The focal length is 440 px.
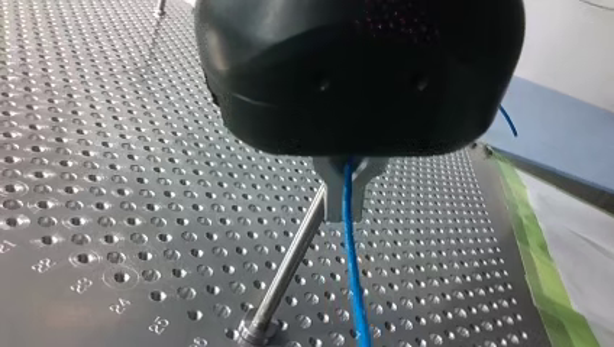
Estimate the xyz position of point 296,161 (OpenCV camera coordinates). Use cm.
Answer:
(-1.5, -2.4, 40.8)

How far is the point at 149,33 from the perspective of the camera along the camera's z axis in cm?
55.7

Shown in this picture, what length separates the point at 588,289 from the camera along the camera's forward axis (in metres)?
0.441

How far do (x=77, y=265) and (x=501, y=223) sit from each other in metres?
0.425

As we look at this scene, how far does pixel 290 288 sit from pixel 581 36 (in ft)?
4.475

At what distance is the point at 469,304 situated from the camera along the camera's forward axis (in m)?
0.320

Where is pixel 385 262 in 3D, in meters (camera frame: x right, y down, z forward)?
(0.054, 0.055, 0.323)

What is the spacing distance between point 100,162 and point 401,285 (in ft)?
0.713

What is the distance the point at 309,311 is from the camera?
246mm

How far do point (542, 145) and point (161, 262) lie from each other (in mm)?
852

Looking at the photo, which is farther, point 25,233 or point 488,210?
point 488,210

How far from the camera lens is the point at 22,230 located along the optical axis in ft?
0.701

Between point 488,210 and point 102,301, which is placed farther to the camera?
point 488,210

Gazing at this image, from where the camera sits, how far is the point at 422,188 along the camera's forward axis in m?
0.479

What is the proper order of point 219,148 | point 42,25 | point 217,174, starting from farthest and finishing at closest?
1. point 42,25
2. point 219,148
3. point 217,174

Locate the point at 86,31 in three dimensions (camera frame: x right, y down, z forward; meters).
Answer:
(-0.244, -0.169, 0.478)

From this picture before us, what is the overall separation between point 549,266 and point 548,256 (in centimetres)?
2.5

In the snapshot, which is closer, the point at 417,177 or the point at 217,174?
the point at 217,174

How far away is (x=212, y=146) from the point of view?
371 millimetres

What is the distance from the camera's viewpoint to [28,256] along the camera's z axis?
203 millimetres

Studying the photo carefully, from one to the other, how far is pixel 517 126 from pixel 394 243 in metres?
0.709

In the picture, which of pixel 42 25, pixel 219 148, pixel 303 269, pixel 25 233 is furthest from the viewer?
pixel 42 25

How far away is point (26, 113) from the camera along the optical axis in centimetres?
30.0
